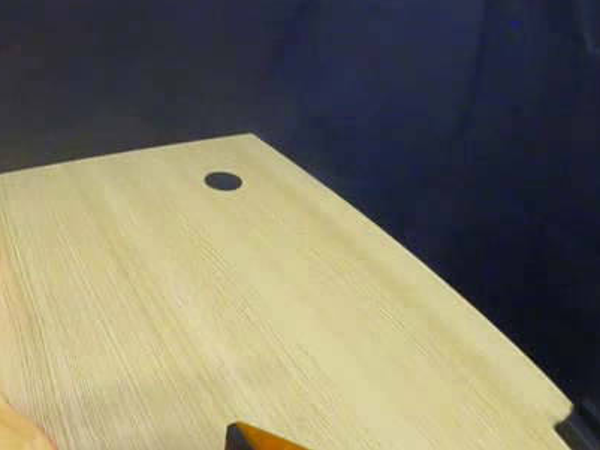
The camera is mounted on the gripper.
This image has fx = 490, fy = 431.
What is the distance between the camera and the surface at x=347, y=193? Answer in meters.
0.908 m

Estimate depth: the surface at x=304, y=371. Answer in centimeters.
39.6 cm

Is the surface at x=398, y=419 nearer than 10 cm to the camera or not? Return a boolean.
False

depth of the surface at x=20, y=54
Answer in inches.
19.1 in

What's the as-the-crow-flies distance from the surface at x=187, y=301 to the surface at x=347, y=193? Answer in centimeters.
52.7 cm

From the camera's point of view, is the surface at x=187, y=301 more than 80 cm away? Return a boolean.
False

